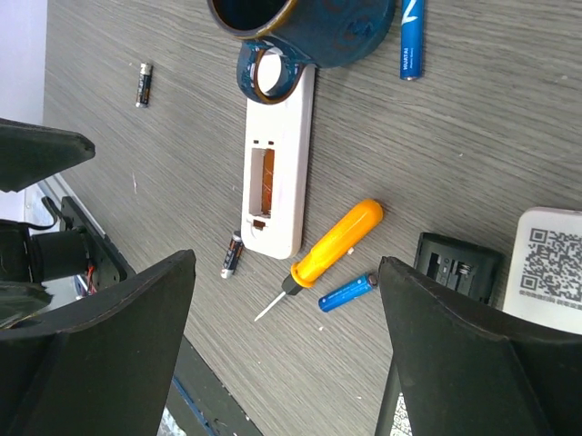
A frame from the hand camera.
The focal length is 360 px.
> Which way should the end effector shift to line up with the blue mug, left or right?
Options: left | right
right
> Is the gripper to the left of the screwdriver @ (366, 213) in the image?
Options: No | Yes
Yes
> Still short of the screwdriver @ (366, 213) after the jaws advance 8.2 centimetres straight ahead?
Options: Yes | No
No
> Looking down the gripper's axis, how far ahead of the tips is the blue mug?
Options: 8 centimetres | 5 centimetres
8 centimetres
